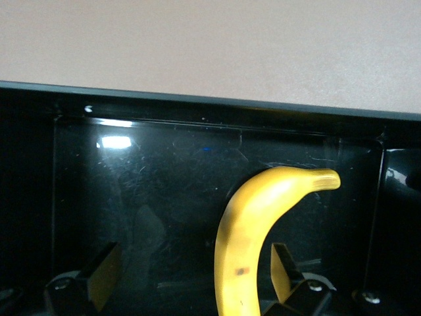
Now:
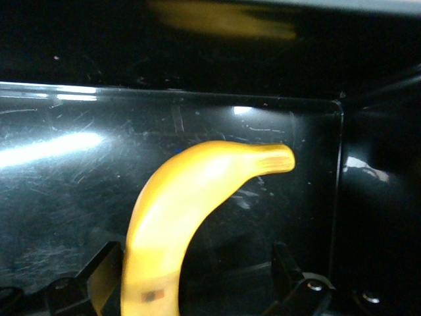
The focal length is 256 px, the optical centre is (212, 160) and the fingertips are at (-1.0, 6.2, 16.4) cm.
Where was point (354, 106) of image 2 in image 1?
[395, 147]
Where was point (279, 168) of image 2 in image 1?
[329, 187]
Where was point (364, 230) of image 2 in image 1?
[397, 236]
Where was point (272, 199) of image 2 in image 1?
[325, 210]
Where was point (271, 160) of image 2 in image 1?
[323, 181]
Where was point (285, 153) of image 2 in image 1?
[333, 176]
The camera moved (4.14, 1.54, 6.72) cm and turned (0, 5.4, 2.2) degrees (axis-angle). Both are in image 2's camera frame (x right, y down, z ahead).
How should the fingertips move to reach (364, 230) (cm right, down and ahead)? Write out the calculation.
Match in image 1: (397, 236)
Lens distortion: small
Without the rotation = (397, 236) rotated by (0, -5.4, -2.2) degrees = (365, 225)
Disparity in y = 225 - 230 = -5 px, too small to triangulate
Depth by eye ~ 15.6 cm
Right of the camera = (x - centre x) * depth / focal length = (364 - 212) * 15.6 / 256 = 9.3 cm
Down from the camera = (y - centre y) * depth / focal length = (230 - 160) * 15.6 / 256 = 4.3 cm
From the fingertips = (right, down, depth) - fingertips = (9.3, 4.3, 15.6) - (-1.0, 6.2, 16.4) = (10.3, -1.9, -0.8) cm
Would the fingertips close on that exact spot? no
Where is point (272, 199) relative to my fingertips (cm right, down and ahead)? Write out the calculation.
Match in image 1: (325, 210)
Lens distortion: small
Without the rotation = (325, 210) rotated by (0, -5.4, -2.2) degrees = (299, 204)
Disparity in x = 299 - 272 = 27 px
Pixels from centre = 299 - 212 = 87 px
Depth = (focal length * move right - pixels from centre * move ahead) / disparity = (256 * 4.14 - 87 * 6.72) / 27 = (1059.84 - 584.64) / 27 = 475.2 / 27 = 17.6 cm
Right of the camera = (x - centre x) * depth / focal length = (272 - 212) * 17.6 / 256 = 4.1 cm
Down from the camera = (y - centre y) * depth / focal length = (199 - 160) * 17.6 / 256 = 2.7 cm
From the fingertips = (right, down, depth) - fingertips = (4.1, 2.7, 17.6) - (-1.0, 6.2, 16.4) = (5.1, -3.5, 1.2) cm
Would the fingertips close on that exact spot? no
